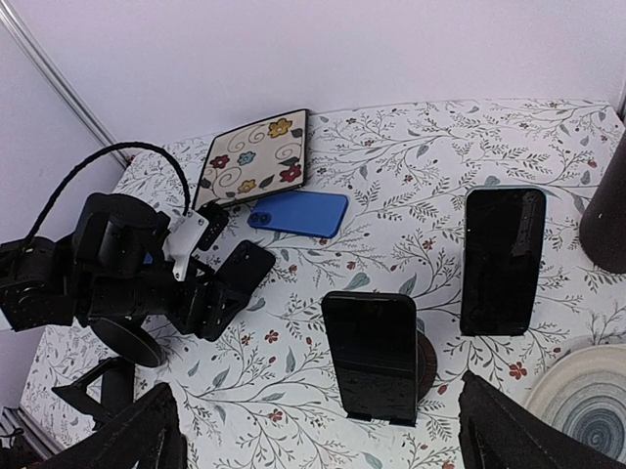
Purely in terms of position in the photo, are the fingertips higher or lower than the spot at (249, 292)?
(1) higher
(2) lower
2
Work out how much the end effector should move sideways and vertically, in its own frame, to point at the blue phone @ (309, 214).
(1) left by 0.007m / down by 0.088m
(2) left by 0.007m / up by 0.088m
1
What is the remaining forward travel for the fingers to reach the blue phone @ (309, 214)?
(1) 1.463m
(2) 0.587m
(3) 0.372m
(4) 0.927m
3
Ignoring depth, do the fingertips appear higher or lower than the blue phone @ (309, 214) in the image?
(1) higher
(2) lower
2
